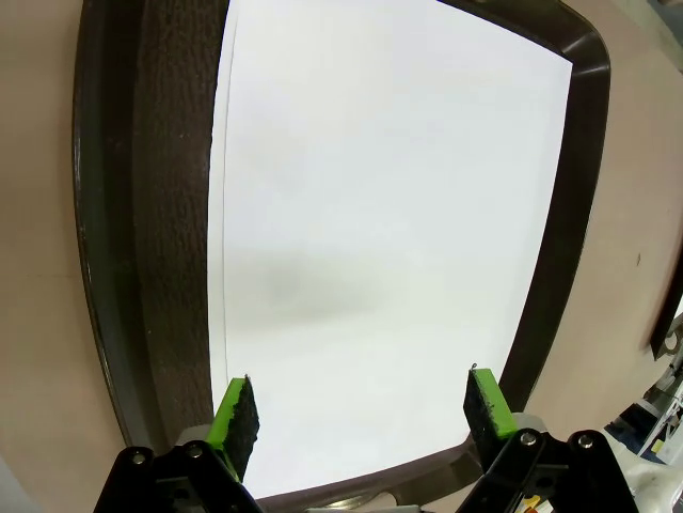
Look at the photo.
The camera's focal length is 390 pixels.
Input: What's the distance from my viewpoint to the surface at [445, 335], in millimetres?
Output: 245 mm
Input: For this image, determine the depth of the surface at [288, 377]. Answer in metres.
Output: 0.205 m
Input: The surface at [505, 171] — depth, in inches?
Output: 8.5 in
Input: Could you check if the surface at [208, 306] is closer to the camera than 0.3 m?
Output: Yes
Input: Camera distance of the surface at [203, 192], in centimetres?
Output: 15.4 cm
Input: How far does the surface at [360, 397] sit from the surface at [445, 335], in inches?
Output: 2.7 in
